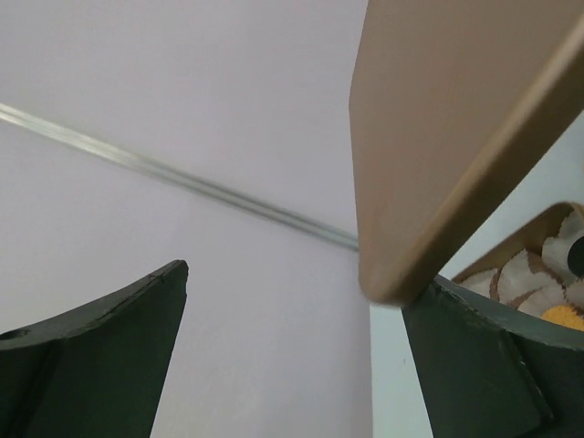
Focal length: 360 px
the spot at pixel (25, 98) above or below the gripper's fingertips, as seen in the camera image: Above.
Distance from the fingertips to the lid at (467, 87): 0.091m.
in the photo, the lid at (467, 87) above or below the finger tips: Above.
